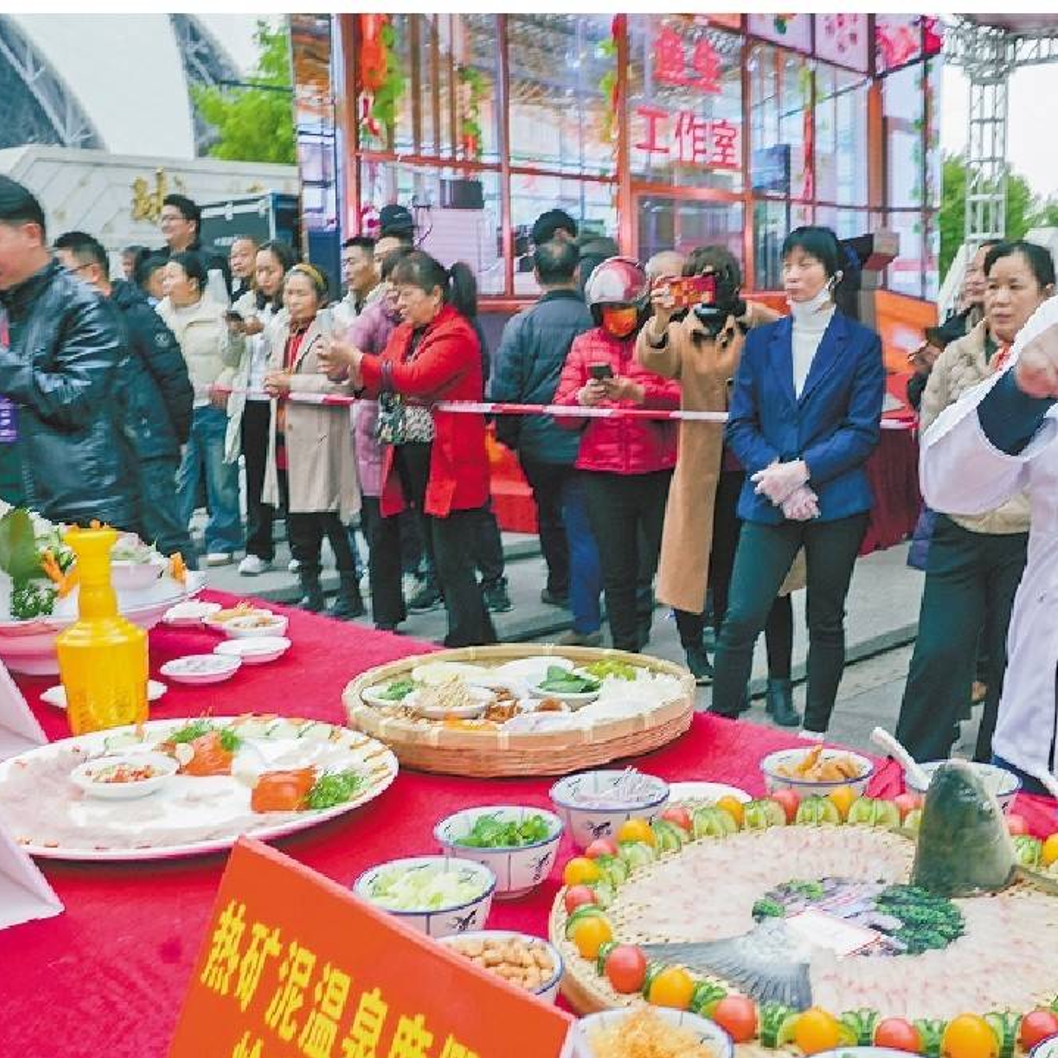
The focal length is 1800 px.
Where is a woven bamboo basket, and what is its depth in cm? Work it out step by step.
Position in the image: (520, 746)
Edge pixels: (350, 723), (693, 715)
Size in pixels = √((693 − 350)² + (723 − 715)²) = 343 px
Actual size ≈ 46.4 cm
Depth = focal length × actual size ÷ size in pixels = 1800 × 46.4 ÷ 343 = 243.5 cm
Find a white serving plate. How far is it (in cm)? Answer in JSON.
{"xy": [146, 810], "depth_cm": 228.6}
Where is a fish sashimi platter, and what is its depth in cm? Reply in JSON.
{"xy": [864, 935], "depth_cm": 189.2}
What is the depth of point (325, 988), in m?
1.622
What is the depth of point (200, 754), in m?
2.412
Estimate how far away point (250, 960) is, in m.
1.692
